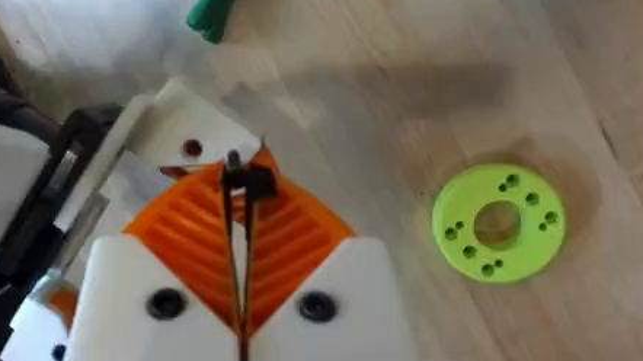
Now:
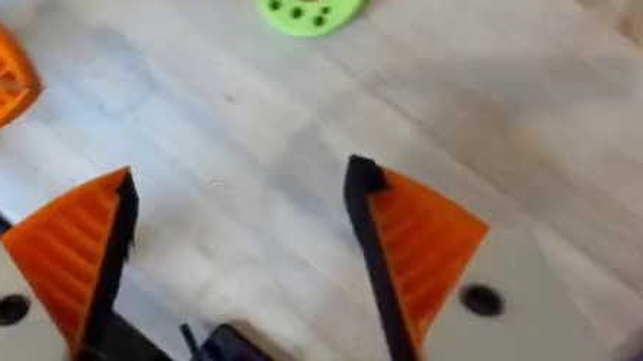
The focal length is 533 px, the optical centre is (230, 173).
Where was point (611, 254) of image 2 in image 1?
out of view
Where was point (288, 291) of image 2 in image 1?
out of view
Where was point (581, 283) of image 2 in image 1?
out of view
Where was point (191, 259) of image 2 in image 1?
out of view
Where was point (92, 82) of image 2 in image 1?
hidden
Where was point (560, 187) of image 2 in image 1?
out of view
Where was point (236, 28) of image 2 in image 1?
[390, 225]
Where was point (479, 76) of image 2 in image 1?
out of view
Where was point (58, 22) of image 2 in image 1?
hidden
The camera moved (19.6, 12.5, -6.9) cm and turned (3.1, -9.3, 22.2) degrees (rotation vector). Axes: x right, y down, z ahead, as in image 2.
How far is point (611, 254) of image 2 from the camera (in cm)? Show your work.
In image 1: out of view, so can't triangulate
Depth by eye ≈ 41.3 cm
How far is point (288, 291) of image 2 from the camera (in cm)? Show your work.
In image 1: out of view, so can't triangulate
Depth by eye ≈ 48.2 cm
